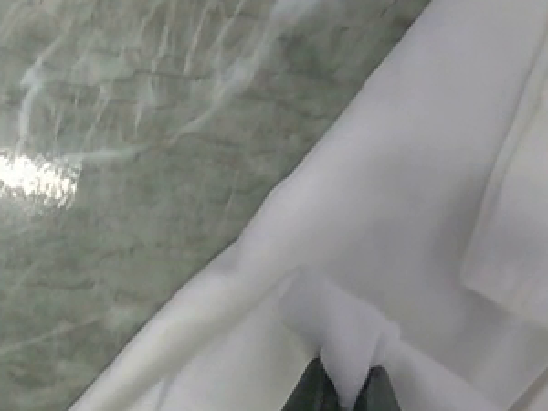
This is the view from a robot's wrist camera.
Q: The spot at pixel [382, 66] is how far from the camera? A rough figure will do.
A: 0.18m.
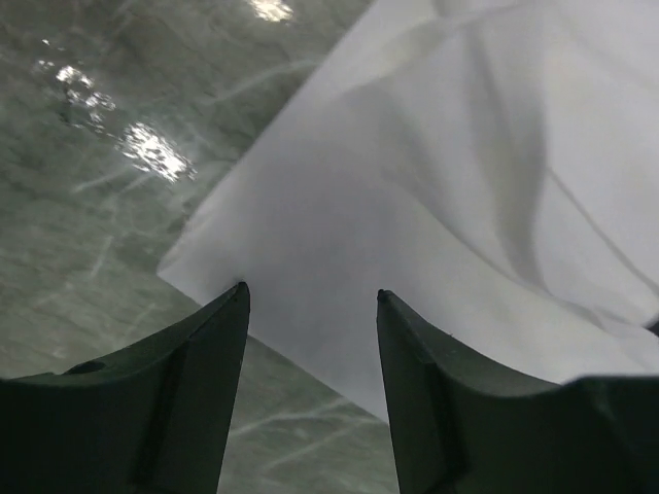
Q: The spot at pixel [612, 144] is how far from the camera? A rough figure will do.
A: 0.16m.
